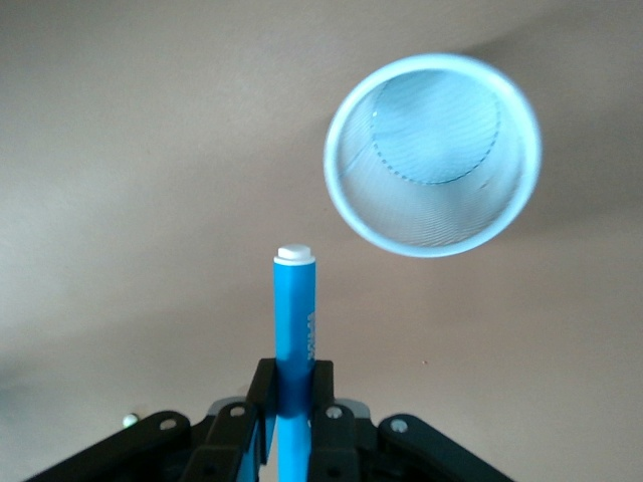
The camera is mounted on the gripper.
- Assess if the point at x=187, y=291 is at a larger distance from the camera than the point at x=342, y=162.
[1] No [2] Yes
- 2
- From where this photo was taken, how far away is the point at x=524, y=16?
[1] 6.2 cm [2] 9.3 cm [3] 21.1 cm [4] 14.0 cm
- 3
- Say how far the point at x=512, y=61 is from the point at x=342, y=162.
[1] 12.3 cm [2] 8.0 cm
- 1
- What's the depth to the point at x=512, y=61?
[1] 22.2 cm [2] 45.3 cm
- 1
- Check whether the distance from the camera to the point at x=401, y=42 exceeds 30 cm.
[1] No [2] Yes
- 1
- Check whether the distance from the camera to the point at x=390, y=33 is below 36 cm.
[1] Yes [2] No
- 1
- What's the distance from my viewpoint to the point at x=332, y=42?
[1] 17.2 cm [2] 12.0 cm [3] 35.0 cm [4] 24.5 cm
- 4
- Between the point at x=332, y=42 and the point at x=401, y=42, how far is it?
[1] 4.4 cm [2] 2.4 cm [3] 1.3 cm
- 1
